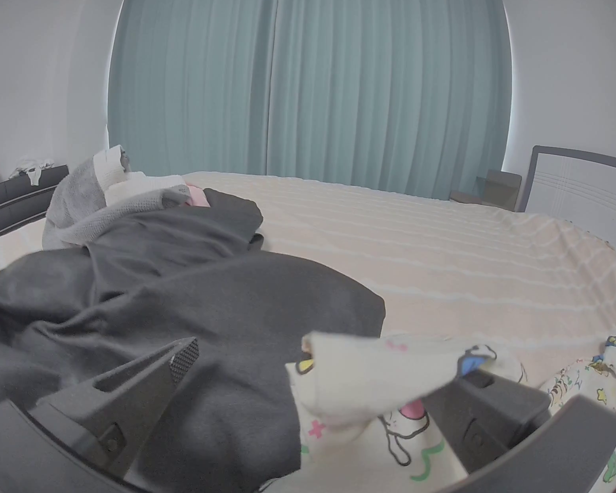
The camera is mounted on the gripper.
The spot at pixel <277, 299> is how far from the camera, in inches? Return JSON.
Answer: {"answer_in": 4.9}
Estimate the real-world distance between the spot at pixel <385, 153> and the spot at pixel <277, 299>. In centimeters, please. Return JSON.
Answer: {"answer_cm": 134.9}
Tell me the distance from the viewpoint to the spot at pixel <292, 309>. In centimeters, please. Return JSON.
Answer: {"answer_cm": 12.3}
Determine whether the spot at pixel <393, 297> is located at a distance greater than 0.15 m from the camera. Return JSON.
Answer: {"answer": true}
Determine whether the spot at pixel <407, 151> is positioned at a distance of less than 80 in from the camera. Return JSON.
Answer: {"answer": true}
